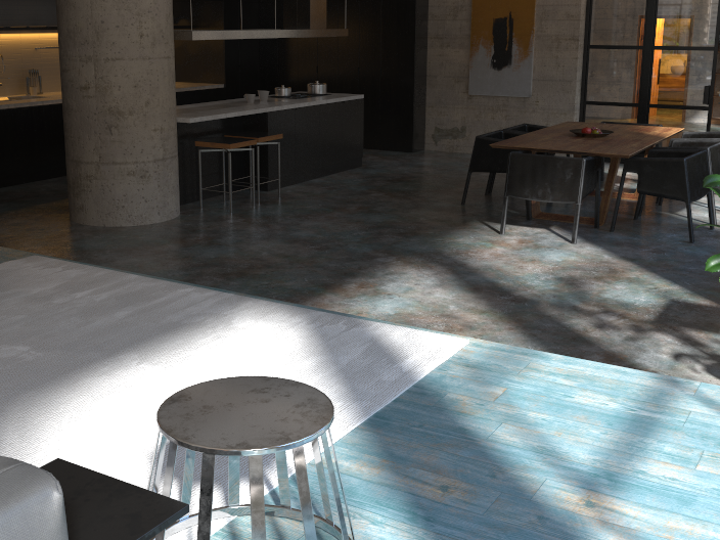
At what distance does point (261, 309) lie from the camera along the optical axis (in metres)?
4.63

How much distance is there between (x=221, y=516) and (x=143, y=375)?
3.88 feet

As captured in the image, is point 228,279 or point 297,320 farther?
point 228,279

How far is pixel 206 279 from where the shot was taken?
6.78 m

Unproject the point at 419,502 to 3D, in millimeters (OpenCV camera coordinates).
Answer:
(183, 714, 2832)

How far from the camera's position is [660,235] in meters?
8.31

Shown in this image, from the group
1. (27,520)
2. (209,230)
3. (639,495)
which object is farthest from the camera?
(209,230)

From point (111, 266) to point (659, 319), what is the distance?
4075mm

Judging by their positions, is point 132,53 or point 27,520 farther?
point 132,53

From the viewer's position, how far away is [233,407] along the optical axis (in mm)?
2326

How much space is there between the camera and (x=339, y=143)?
37.5ft

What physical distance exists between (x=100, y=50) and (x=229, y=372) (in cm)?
517

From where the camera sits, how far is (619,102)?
12298 millimetres

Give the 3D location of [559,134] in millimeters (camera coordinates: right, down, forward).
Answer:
(2053, -1395, 9356)

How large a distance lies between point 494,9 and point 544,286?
6.99 m

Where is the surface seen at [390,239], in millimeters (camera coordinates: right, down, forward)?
(266, -269, 8061)

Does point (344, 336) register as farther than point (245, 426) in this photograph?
Yes

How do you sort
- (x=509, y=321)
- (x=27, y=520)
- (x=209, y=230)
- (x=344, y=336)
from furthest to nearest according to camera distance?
(x=209, y=230) → (x=509, y=321) → (x=344, y=336) → (x=27, y=520)

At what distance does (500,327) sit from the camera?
5.81 metres

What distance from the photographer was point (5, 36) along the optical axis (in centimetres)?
1122

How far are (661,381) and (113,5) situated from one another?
607cm

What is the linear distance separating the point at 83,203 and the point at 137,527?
6.97 metres

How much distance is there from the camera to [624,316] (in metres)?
6.06
